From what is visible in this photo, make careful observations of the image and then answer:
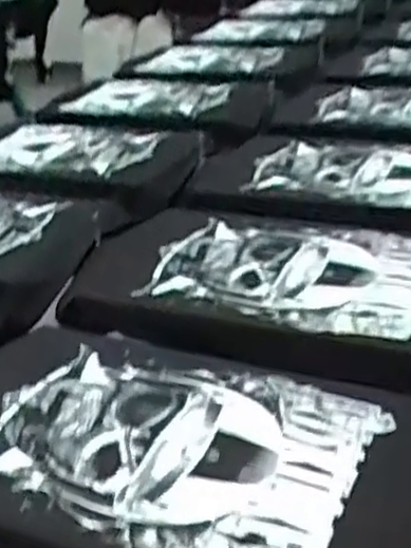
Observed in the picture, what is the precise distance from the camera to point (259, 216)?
60.90 inches

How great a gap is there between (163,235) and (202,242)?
0.09 m

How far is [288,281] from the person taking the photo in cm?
138.8

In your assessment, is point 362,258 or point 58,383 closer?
point 58,383

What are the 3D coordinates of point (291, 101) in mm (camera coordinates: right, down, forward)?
(239, -490, 2430)

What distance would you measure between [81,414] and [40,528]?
0.21m

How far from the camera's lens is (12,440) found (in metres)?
0.92

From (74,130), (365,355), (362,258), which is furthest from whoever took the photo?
(74,130)

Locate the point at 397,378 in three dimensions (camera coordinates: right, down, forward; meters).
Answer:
(0.290, 0.162, 1.209)

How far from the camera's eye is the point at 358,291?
1275mm

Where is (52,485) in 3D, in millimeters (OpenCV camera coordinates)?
(-175, 241, 850)

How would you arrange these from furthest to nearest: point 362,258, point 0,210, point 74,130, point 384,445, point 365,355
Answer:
point 74,130
point 0,210
point 362,258
point 365,355
point 384,445

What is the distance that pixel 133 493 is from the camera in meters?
0.84

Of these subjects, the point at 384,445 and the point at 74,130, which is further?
the point at 74,130

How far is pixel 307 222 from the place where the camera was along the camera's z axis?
154.6 cm

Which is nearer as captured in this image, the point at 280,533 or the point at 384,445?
the point at 280,533

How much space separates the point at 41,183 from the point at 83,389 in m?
1.02

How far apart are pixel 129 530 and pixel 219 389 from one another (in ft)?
0.92

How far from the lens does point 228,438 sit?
0.93m

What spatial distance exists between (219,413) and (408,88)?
1768 mm

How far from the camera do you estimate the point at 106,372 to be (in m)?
1.06

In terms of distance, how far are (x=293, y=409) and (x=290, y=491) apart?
153 millimetres

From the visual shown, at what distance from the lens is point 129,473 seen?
86.3 centimetres
